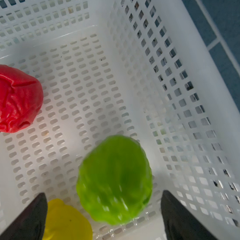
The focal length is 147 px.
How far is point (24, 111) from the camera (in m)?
0.151
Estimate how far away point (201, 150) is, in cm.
14.4
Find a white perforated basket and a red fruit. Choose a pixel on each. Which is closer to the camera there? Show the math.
White perforated basket: at (2, 12), depth ≈ 17.2 cm
Red fruit: at (4, 98), depth ≈ 14.1 cm
Depths: 14.1 < 17.2
Closer: red fruit
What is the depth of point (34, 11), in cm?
18.5
